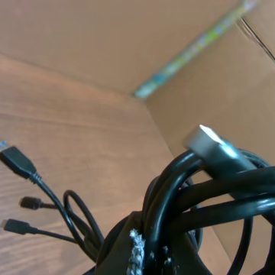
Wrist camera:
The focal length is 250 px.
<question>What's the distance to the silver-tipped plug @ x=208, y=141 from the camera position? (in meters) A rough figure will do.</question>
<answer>0.08 m</answer>
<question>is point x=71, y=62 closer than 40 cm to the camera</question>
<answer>No</answer>
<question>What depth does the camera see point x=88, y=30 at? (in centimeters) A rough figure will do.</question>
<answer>59 cm</answer>
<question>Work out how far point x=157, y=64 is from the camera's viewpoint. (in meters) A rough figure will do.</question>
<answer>0.83 m</answer>
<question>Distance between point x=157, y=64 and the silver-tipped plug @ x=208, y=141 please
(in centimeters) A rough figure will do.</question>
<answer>79 cm</answer>
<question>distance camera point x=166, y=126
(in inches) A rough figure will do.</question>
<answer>36 in</answer>
